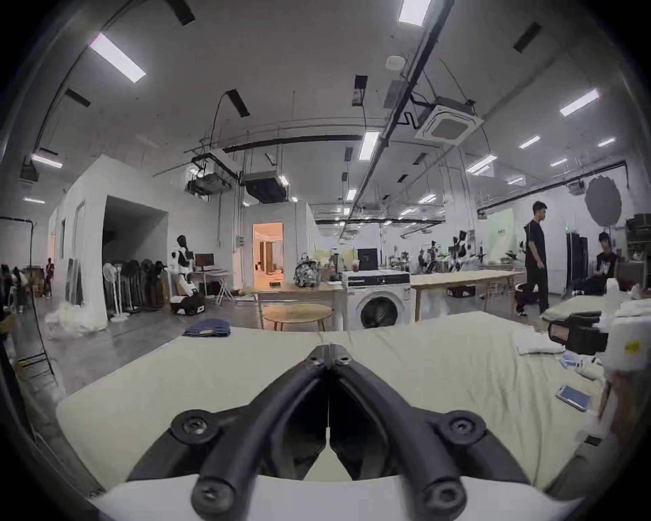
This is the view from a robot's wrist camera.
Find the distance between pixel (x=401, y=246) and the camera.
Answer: ~816.7 centimetres
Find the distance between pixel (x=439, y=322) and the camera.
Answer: ~105.2 centimetres
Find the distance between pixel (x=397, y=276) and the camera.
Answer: ~165.2 centimetres
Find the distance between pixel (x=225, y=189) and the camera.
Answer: ~552.3 centimetres
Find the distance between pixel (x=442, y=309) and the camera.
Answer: ~322.6 centimetres
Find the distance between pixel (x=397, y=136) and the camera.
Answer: ~566.9 centimetres
